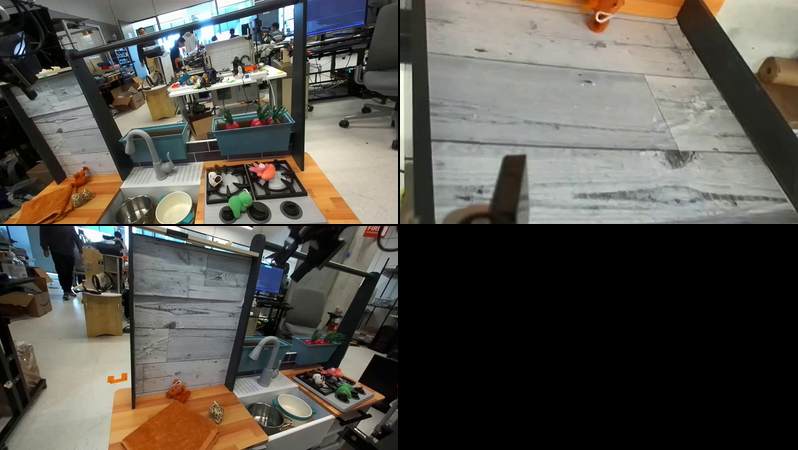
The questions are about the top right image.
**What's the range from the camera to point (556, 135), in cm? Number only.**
44.5

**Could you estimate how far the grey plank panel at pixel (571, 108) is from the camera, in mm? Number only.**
476

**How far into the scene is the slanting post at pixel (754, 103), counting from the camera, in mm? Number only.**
529

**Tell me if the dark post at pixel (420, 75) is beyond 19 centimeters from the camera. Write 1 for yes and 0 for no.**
1

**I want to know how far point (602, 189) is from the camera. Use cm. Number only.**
41.9

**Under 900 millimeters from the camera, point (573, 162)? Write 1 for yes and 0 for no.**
1

